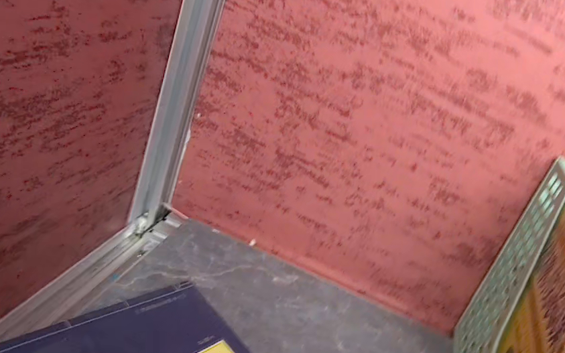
Can you see whether pixel x=25, y=47 or pixel x=145, y=104 is farther from the camera?
pixel x=145, y=104
From the camera, how far is pixel x=530, y=327? Measure in centimeters.
38.5 cm
Say how far pixel x=332, y=325 is from pixel x=25, y=47. Measure in centimeters.
39.1 cm
Depth of pixel x=387, y=94 from the viewer? Measure in centimeters.
53.1 cm
